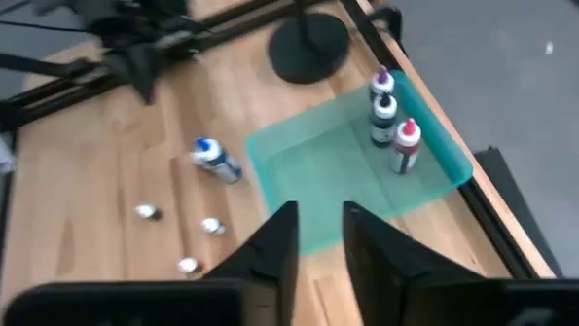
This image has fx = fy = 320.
Give me the range from the camera to pixel (517, 138). I need it in m.
1.29
Compare the depth of pixel (578, 45) and pixel (45, 270). Which is farther?
pixel (578, 45)
What's the z-distance of pixel (544, 138) from the camera? I need it in m.
1.26
How far apart are pixel (517, 138) and pixel (258, 238) in real space, point to point? I need it in m.
1.55
Find the distance between pixel (544, 138) and pixel (578, 45). I need it in m.
0.53
is pixel (371, 46) closer than 0.87m to the camera
Answer yes or no.
Yes.
Camera-to-pixel (528, 168) range? I need it in m.
1.23
